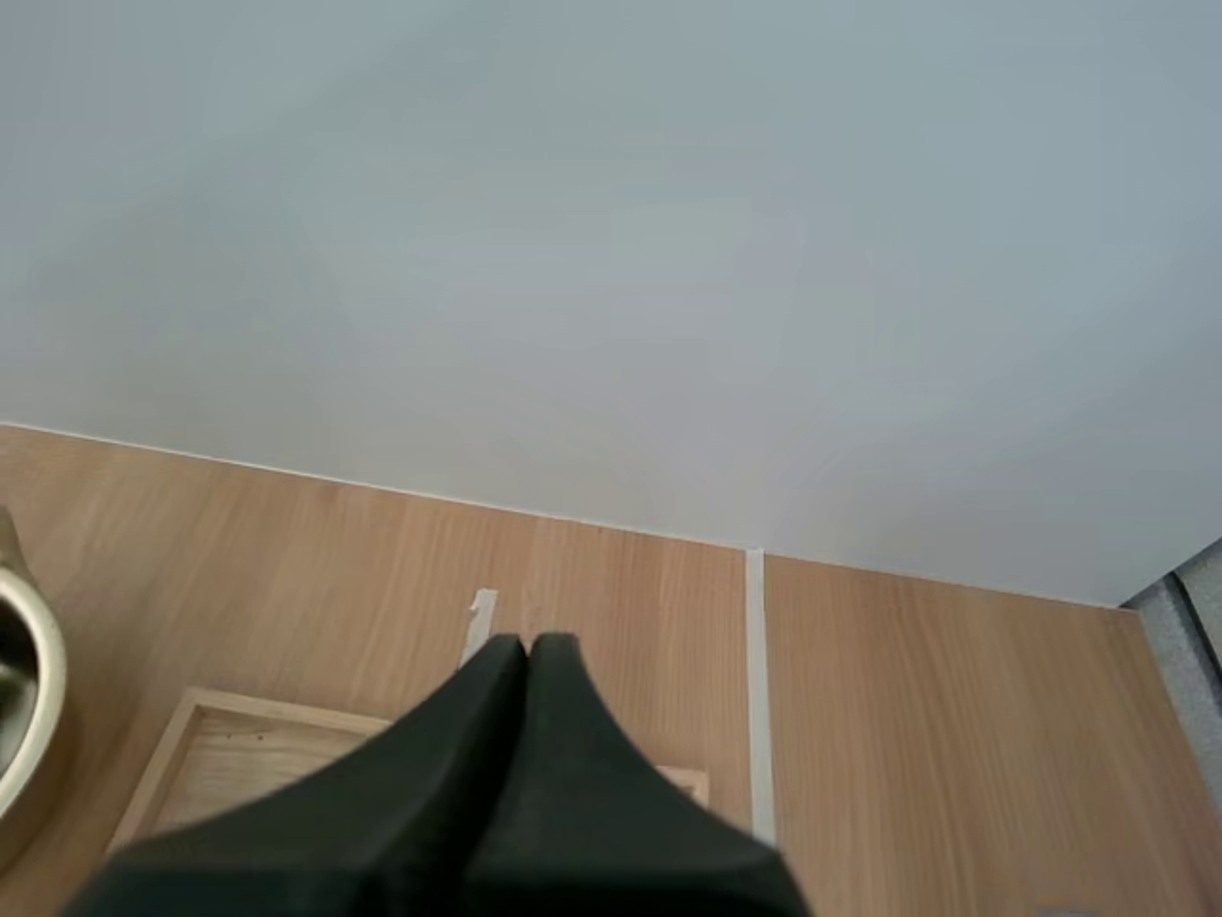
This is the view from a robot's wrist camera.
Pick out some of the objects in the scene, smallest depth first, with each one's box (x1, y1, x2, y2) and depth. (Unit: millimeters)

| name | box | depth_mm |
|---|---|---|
| beige metal pot | [0, 508, 69, 869] | 310 |
| wooden tray | [109, 688, 708, 850] | 353 |

